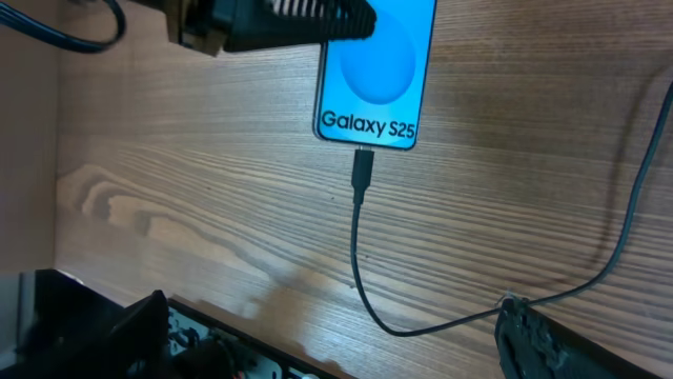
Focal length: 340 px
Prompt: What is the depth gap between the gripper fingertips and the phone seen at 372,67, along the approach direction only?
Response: Estimated 136 mm.

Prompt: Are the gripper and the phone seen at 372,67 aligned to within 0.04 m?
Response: No.

